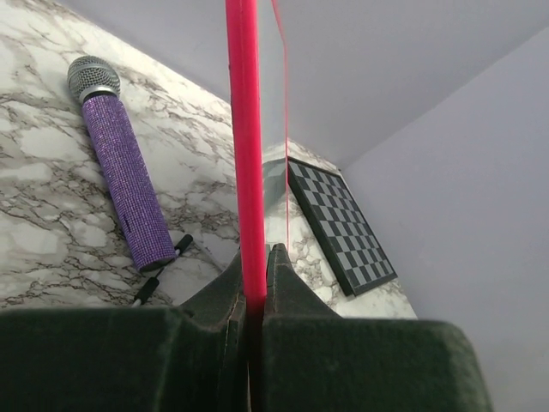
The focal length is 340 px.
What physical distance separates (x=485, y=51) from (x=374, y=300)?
699 millimetres

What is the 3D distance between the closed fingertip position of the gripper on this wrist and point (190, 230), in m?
0.259

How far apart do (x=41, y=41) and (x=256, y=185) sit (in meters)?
0.428

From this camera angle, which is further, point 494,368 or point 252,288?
point 494,368

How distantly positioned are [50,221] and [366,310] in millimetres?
556

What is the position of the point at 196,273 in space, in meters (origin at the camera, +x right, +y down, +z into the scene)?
(-0.087, 0.068, 0.360)

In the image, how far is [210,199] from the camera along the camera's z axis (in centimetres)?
45.4

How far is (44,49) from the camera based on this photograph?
1.202 feet

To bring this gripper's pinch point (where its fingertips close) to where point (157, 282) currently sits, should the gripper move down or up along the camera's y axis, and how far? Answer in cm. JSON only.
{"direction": "down", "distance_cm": 4.8}

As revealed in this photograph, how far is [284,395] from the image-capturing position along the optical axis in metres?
0.029

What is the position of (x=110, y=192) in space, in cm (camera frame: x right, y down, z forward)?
(-15.4, -1.6, 30.9)

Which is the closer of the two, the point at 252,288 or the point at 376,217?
the point at 252,288

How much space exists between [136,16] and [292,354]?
0.589 meters

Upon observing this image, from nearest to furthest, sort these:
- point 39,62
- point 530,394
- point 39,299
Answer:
point 39,299, point 39,62, point 530,394

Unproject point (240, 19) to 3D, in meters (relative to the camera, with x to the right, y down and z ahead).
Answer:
(-0.007, -0.037, 0.065)

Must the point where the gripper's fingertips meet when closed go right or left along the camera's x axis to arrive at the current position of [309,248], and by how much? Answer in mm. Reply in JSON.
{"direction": "right", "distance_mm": 64}

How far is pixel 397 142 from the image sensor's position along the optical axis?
1031mm

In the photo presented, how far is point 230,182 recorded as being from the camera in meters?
0.518

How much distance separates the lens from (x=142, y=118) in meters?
0.436

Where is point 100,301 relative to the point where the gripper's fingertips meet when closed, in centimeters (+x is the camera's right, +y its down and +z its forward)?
(-13.4, 5.4, 11.6)

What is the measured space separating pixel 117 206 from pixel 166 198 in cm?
9.2

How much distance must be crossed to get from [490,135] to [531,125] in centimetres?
8.9

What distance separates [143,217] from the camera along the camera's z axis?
0.301 meters

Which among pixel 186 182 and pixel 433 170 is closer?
pixel 186 182

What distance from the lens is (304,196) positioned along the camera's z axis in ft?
2.192

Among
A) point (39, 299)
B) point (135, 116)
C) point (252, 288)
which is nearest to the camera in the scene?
point (252, 288)

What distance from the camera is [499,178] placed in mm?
861
